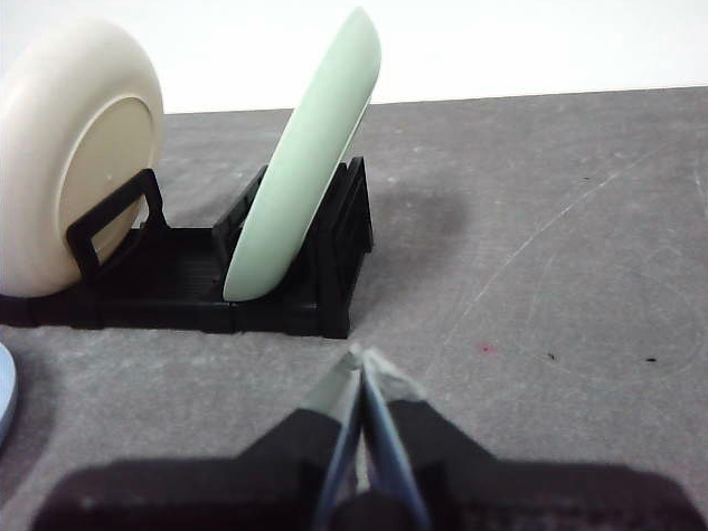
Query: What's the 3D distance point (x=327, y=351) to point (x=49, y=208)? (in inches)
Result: Going straight from point (x=327, y=351) to point (x=49, y=208) covers 7.3 inches.
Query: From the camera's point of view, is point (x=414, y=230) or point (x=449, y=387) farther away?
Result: Out of point (x=449, y=387) and point (x=414, y=230), the one further from the camera is point (x=414, y=230).
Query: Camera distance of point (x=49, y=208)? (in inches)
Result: The camera's distance to point (x=49, y=208) comes out to 11.9 inches.
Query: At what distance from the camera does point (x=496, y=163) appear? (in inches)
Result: In this image, the depth of point (x=496, y=163) is roughly 20.7 inches.
